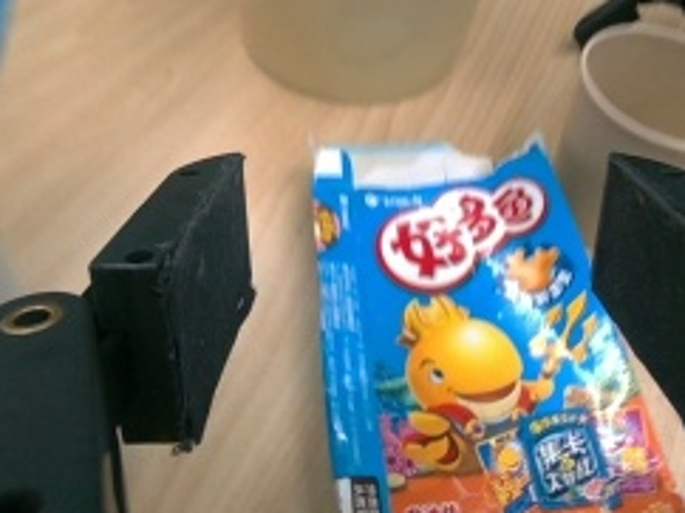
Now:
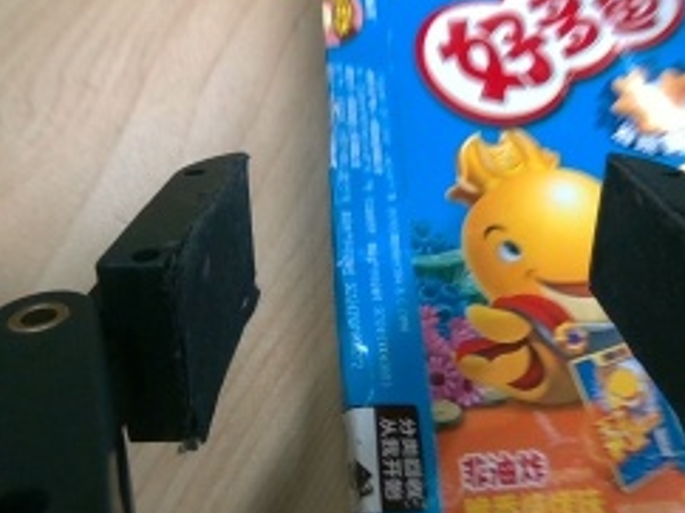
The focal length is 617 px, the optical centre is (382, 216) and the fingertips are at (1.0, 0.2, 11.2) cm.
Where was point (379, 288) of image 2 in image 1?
[353, 404]
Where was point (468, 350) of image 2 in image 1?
[410, 440]
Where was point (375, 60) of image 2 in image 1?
[348, 257]
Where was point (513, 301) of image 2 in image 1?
[439, 408]
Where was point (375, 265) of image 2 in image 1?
[350, 389]
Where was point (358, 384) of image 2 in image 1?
[340, 463]
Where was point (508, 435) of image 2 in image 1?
[435, 493]
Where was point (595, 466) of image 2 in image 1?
[490, 510]
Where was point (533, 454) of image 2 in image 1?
[451, 504]
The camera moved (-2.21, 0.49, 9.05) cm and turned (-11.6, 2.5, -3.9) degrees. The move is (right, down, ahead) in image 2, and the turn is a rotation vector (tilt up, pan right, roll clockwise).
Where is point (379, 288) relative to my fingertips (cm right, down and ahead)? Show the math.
Same point in image 1: (353, 404)
Lens distortion: small
Corrected for the turn = (353, 404) rotated by (11.6, -2.5, 3.9) degrees = (319, 271)
Disparity in x = 319 − 379 = -60 px
Pixels from centre = 319 − 382 = -63 px
Depth = (focal length × move right − pixels from centre × move ahead) / disparity = (617 × (-2.21) − (-63) × 9.05) / (-60) = (-1363.57 − (-570.15)) / (-60) = -793.42 / (-60) = 13.2 cm
Right of the camera = (x − centre x) × depth / focal length = (379 − 382) × 13.2 / 617 = -0.1 cm
Down from the camera = (y − centre y) × depth / focal length = (288 − 216) × 13.2 / 617 = 1.5 cm
Offset = (right, down, depth) − fingertips = (-0.1, 1.5, 13.2) − (1.0, 0.2, 11.2) = (-1.1, 1.3, 2.0) cm
Between the fingers? no
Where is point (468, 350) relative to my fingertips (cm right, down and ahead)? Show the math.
Same point in image 1: (410, 440)
Lens distortion: small
Corrected for the turn = (410, 440) rotated by (11.6, -2.5, 3.9) degrees = (372, 307)
Disparity in x = 372 − 468 = -96 px
Pixels from centre = 372 − 382 = -10 px
Depth = (focal length × move right − pixels from centre × move ahead) / disparity = (617 × (-2.21) − (-10) × 9.05) / (-96) = (-1363.57 − (-90.5)) / (-96) = -1273.07 / (-96) = 13.3 cm
Right of the camera = (x − centre x) × depth / focal length = (468 − 382) × 13.3 / 617 = 1.9 cm
Down from the camera = (y − centre y) × depth / focal length = (350 − 216) × 13.3 / 617 = 2.9 cm
Offset = (right, down, depth) − fingertips = (1.9, 2.9, 13.3) − (1.0, 0.2, 11.2) = (0.9, 2.7, 2.1) cm
Between the fingers? no
